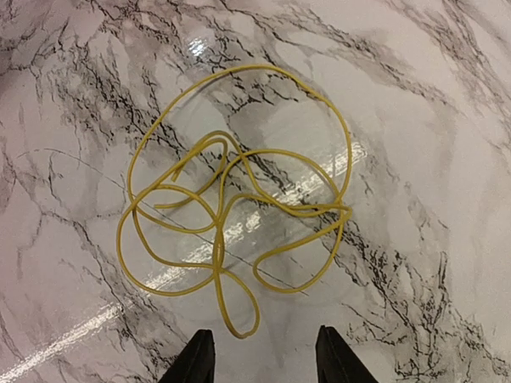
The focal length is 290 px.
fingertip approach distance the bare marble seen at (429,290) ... 0.040 metres
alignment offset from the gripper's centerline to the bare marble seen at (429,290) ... right: 0.091 metres / down: 0.020 metres
